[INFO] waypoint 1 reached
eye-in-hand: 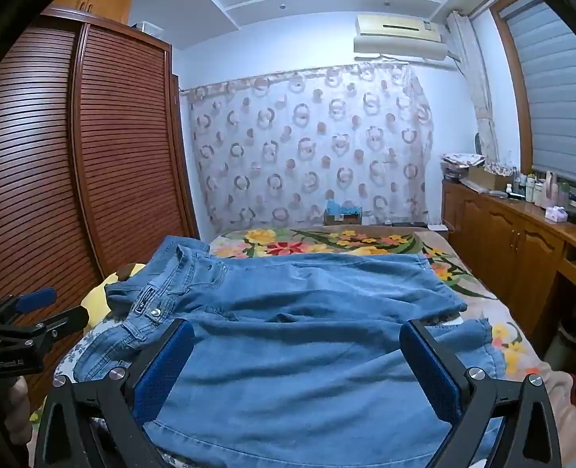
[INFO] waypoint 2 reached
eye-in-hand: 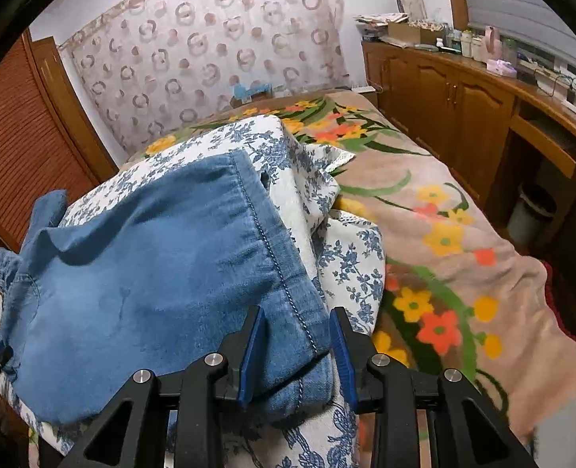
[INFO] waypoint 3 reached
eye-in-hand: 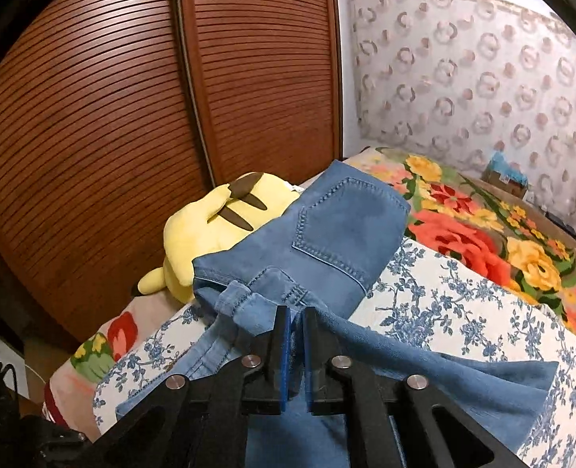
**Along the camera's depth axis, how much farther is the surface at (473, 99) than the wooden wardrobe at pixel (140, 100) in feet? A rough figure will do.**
2

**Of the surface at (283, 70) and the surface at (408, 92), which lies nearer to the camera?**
surface at (283, 70)

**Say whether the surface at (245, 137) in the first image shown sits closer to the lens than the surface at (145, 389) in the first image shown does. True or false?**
false

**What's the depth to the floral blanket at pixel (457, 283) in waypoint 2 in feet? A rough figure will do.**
1

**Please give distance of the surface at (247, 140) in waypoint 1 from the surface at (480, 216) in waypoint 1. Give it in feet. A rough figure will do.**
7

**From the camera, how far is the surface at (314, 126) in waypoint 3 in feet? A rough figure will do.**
3

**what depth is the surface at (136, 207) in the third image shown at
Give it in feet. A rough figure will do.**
2

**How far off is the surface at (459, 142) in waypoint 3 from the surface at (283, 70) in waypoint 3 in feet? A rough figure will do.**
5

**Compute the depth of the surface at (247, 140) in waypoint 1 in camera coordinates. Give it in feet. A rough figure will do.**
7

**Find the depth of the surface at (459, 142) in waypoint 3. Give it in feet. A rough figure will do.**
5

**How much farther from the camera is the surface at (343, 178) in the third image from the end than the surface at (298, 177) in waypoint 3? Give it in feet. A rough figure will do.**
4

